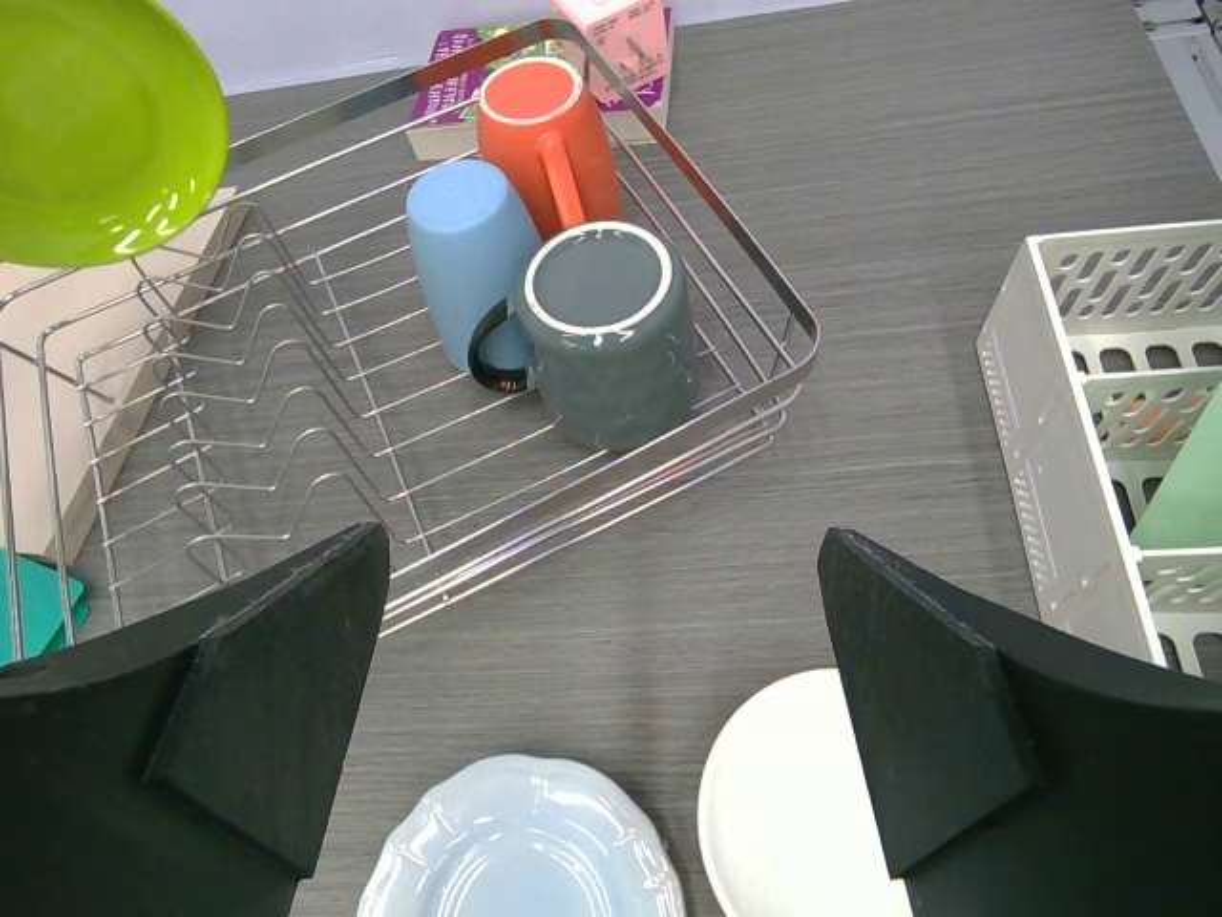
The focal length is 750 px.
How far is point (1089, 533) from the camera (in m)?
0.310
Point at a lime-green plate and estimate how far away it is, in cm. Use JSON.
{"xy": [111, 104], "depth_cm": 36.0}
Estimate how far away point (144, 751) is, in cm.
7.3
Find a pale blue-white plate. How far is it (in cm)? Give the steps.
Position in the image: (524, 835)
Endpoints: (390, 835), (657, 835)
Size in the image = 657 − 390 = 267 px
True size ≈ 12.4 cm
Distance from the camera = focal length × true size / size in the image = 750 × 12.4 / 267 = 34.8 cm
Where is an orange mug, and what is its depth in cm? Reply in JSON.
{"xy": [541, 128], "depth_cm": 38.8}
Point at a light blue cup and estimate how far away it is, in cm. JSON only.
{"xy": [472, 234], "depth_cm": 35.8}
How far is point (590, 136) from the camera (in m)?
0.409
